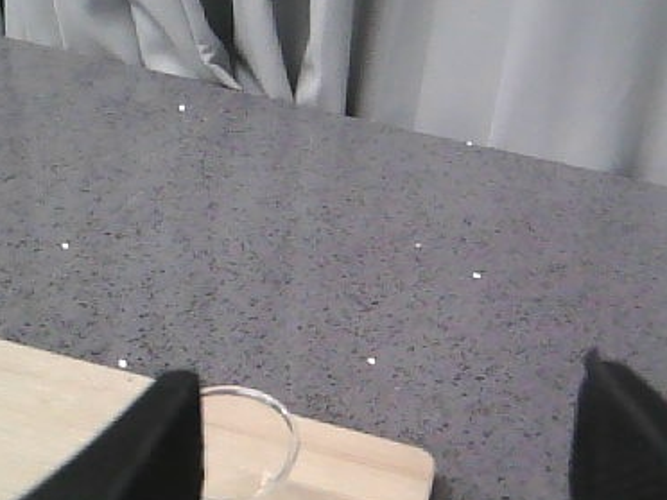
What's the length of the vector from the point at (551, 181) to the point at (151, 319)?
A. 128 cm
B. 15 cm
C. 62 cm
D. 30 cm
D. 30 cm
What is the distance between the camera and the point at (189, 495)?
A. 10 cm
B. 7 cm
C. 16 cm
A. 10 cm
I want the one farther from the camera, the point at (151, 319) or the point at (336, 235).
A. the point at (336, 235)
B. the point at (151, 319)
A. the point at (336, 235)
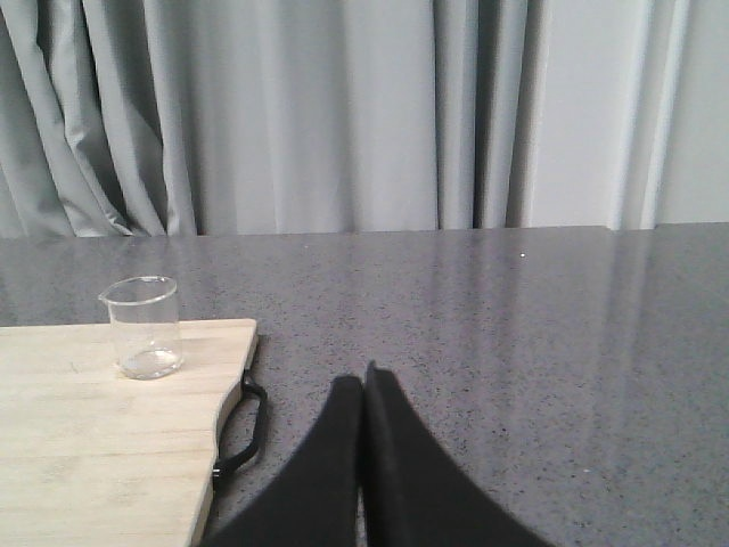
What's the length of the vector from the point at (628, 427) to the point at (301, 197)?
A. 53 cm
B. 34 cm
A. 53 cm
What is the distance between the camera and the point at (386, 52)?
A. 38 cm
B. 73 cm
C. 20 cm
B. 73 cm
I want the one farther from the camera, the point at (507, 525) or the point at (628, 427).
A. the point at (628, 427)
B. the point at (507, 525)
A. the point at (628, 427)
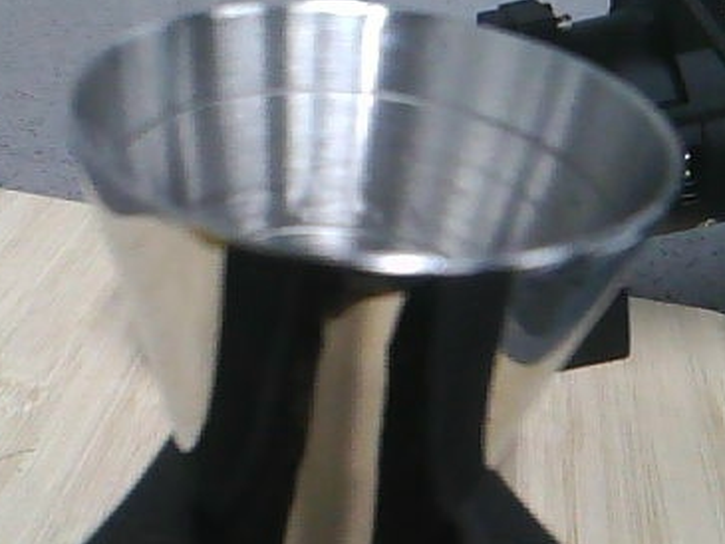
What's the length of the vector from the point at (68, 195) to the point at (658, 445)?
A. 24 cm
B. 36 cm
A. 24 cm
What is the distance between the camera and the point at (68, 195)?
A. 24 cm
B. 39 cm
B. 39 cm
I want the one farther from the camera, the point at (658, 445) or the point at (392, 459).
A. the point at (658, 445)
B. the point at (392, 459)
A. the point at (658, 445)
